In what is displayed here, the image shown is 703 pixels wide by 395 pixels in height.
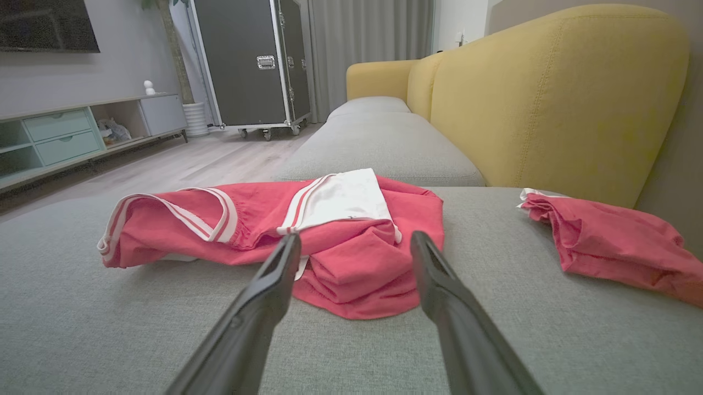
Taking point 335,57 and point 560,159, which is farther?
point 335,57

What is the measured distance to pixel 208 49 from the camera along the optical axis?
235.1 centimetres

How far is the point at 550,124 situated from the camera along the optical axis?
530mm

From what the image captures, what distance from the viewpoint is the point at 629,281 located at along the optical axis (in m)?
0.234

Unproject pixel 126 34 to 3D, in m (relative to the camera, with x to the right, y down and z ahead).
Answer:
(-2.129, -1.748, 2.434)

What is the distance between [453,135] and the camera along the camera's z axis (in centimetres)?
101.4

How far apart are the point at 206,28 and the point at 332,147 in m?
2.373

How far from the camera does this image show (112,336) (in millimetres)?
215

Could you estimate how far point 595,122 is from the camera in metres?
0.511

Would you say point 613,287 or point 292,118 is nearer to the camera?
point 613,287

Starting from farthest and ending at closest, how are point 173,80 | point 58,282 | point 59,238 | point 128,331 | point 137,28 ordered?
1. point 173,80
2. point 137,28
3. point 59,238
4. point 58,282
5. point 128,331

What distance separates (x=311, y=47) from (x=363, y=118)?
2.622 m

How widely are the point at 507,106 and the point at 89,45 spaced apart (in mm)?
3033

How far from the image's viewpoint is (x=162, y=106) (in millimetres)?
2487

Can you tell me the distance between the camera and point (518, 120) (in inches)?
22.56

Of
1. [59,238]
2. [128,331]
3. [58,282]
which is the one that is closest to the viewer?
[128,331]

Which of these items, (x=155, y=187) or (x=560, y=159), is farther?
(x=155, y=187)

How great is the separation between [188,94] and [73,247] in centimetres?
341.3

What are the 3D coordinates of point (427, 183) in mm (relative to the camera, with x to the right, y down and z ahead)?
(179, -85, 647)

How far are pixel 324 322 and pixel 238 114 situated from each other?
2.844m

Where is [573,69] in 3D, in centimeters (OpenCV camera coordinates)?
(40.8, -27.7, 48.2)

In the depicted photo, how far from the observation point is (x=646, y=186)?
570mm

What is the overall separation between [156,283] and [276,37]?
103.10 inches
